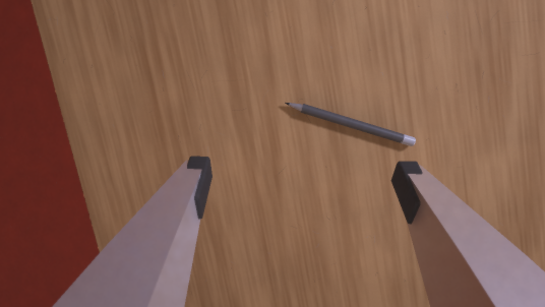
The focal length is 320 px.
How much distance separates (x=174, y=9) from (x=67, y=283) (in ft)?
4.337

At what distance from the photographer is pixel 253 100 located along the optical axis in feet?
0.885

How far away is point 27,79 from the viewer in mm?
1100

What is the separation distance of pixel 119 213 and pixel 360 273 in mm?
226

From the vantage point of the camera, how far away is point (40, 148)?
3.729 feet

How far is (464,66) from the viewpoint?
0.253 metres

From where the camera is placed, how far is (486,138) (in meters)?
0.260

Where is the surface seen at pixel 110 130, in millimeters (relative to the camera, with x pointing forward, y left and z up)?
(284, 144, 20)

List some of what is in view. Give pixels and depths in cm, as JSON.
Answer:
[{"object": "pen", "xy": [354, 123], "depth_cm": 25.9}]

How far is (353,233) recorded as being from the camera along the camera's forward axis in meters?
0.281

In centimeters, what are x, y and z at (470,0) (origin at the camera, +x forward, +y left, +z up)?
(24.5, -15.3, 11.8)

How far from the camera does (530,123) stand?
0.256m

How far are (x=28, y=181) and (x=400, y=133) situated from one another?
4.392 ft

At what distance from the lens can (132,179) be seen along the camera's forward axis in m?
0.289
